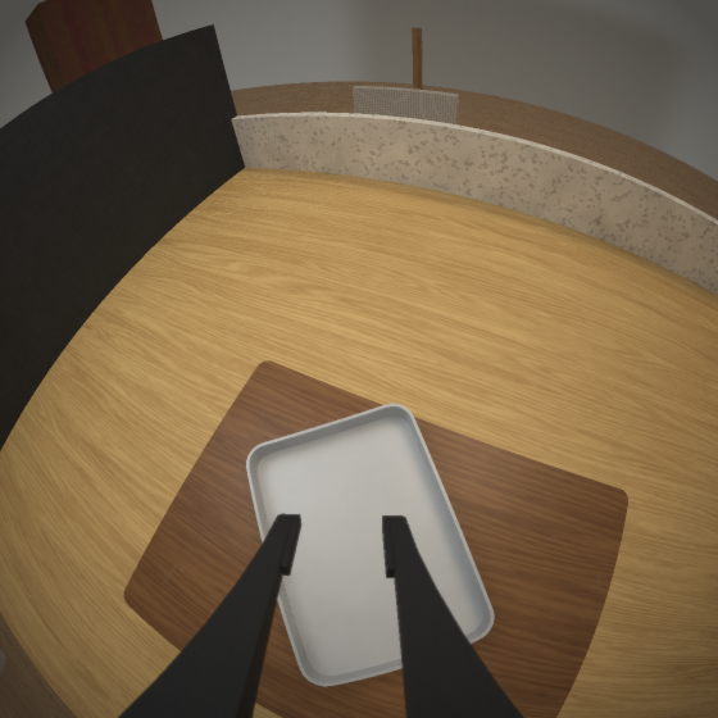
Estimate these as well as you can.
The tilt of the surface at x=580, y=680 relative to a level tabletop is 1 deg.
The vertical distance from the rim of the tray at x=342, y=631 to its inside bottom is 0.8 inches.
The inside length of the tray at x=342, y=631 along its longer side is 8.3 inches.
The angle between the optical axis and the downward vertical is 33 deg.
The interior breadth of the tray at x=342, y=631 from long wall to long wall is 5.9 inches.
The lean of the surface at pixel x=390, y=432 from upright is 90 deg.
